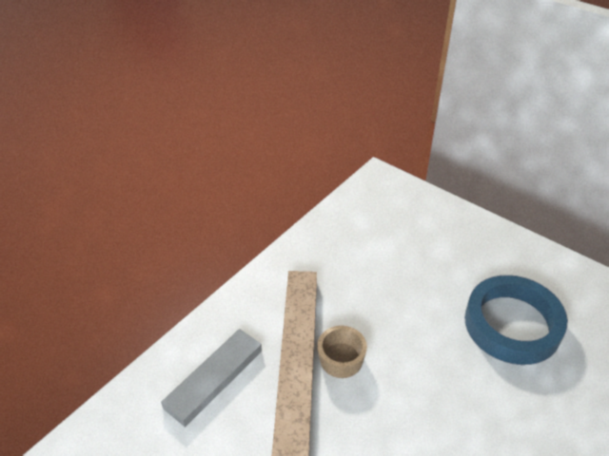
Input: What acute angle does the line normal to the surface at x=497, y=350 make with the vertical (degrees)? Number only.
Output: 89
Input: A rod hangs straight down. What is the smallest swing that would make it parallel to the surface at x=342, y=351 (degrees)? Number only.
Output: 90
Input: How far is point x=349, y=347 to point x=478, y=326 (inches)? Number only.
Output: 5
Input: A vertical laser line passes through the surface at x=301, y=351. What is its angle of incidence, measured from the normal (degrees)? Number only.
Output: 0
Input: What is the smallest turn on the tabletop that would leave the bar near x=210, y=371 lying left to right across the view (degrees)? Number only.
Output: 51
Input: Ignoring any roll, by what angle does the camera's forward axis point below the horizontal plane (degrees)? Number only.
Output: 45
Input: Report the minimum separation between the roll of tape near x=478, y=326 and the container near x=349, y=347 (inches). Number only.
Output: 5
